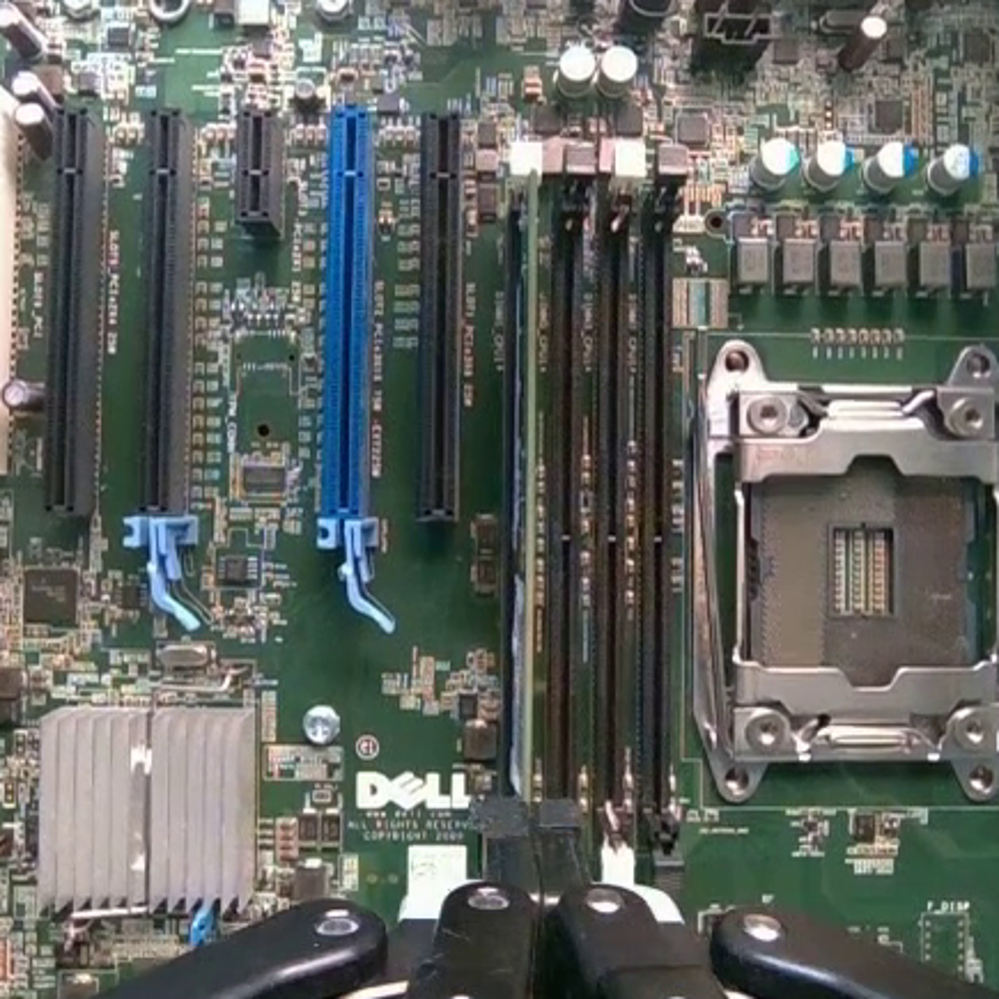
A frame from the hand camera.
To grasp the heatsink @ (x=148, y=795), what opening width is needed?
a) 4.5 cm
b) 8.0 cm
c) 24.9 cm
d) 14.1 cm
a
